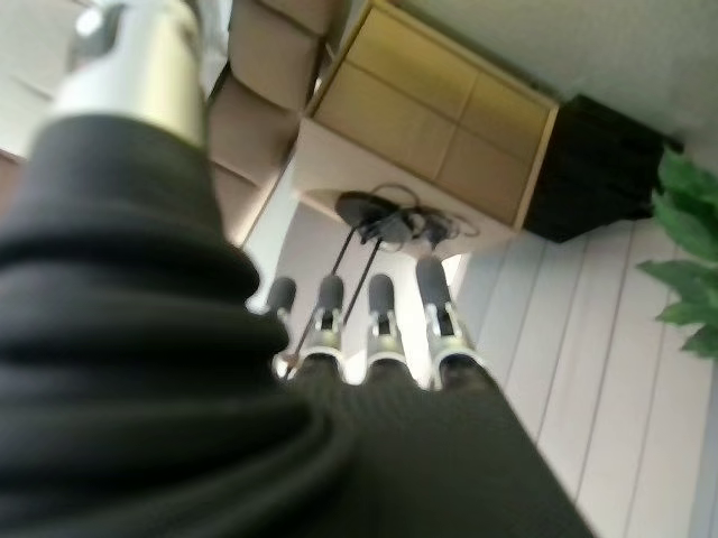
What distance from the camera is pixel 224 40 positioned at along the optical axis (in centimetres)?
64.4

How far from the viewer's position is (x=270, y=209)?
0.918 metres

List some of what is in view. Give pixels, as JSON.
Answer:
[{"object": "wooden nightstand", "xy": [438, 124]}]

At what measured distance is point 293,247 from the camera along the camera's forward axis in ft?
3.008

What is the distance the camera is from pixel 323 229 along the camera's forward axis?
92.7 cm

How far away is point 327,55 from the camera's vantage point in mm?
655
